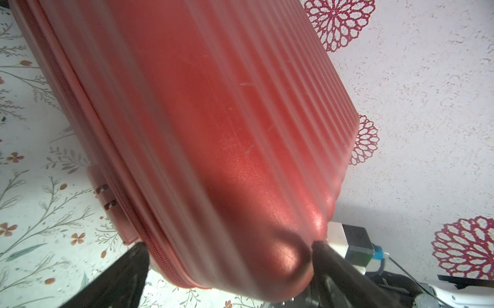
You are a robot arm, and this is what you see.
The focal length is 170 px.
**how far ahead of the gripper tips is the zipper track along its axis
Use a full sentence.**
Projected onto the approach axis, the distance from the fingertips to the zipper track comes to 54mm.

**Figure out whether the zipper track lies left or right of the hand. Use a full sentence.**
With the gripper as reference, the zipper track sits to the left.

